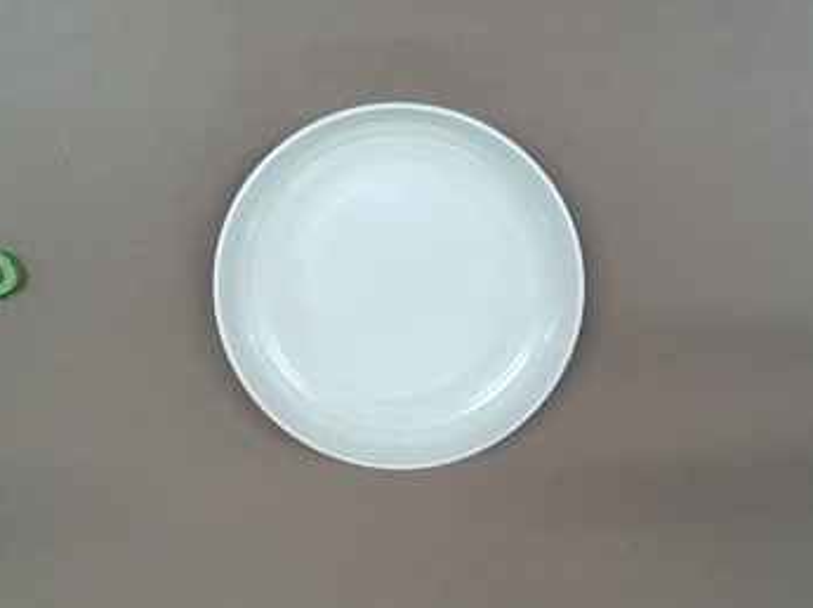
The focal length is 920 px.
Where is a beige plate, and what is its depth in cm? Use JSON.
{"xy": [397, 283], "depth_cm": 50.6}
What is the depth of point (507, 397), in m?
0.513
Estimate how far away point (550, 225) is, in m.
0.486
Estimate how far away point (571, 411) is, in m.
0.529
